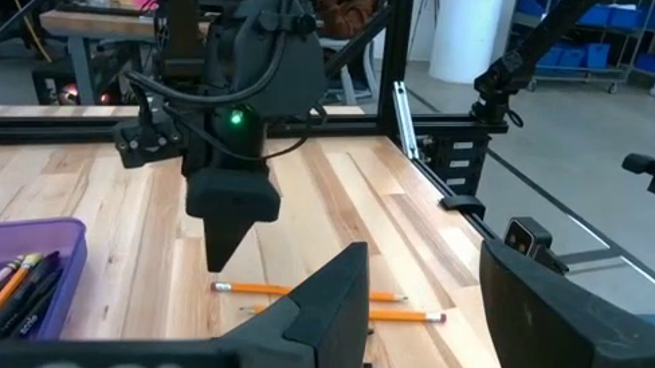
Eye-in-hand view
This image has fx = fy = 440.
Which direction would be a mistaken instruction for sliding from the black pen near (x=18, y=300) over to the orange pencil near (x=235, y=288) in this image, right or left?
Left

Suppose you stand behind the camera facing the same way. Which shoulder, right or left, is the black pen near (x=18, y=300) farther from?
Right

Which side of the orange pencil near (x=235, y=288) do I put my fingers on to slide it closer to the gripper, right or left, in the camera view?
Left

